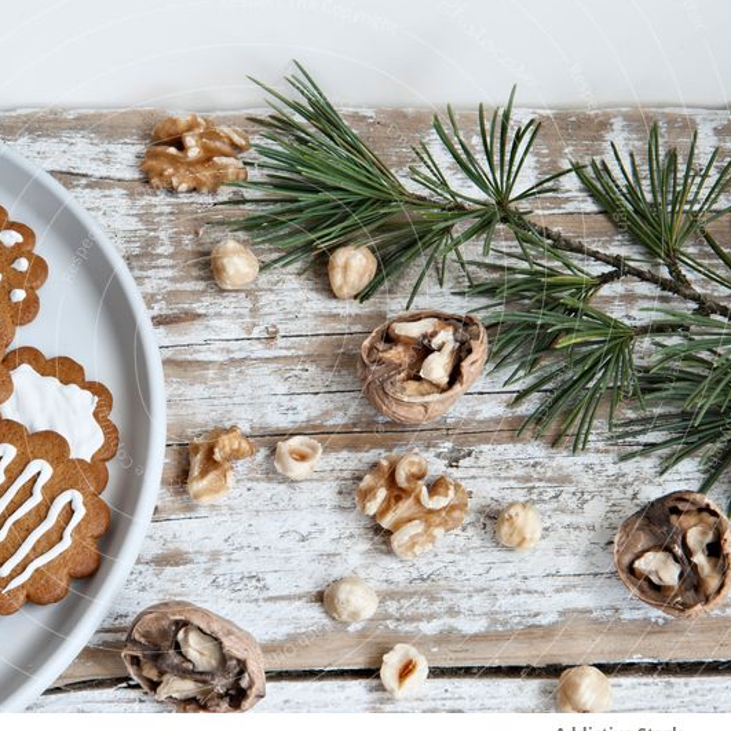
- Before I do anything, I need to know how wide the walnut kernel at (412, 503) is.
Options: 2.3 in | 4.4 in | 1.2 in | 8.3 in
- 1.2 in
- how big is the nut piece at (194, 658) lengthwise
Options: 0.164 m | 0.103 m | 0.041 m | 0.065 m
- 0.041 m
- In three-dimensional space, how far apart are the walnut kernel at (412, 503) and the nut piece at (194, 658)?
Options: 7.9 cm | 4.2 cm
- 7.9 cm
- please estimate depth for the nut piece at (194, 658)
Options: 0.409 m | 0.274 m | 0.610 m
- 0.409 m
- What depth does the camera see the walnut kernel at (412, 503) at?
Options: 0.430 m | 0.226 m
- 0.430 m
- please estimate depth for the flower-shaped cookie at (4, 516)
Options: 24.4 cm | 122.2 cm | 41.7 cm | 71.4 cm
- 41.7 cm
